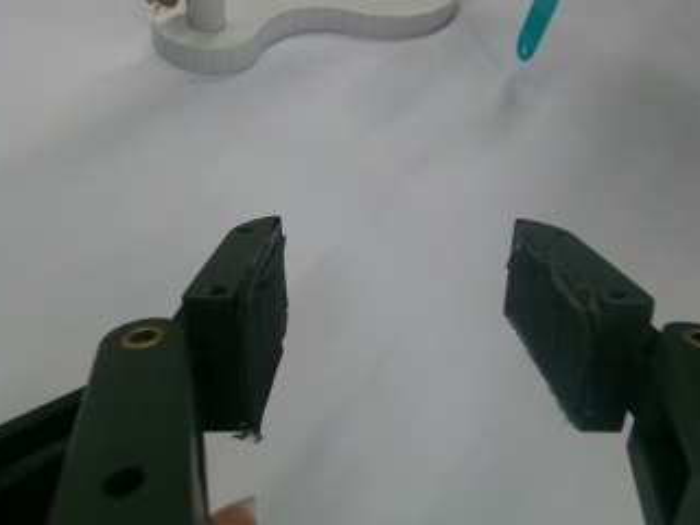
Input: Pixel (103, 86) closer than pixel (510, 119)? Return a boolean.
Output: true
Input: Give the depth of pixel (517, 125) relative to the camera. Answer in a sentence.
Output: I'd say 29 cm.
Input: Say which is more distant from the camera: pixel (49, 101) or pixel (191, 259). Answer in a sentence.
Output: Pixel (49, 101) lies farther out.
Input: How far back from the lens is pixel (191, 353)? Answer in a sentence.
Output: It's roughly 8 cm from the lens.
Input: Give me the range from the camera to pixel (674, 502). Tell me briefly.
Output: About 6 cm from the camera.
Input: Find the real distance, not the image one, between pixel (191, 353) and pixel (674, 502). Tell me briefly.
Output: About 7 cm, straight-line.
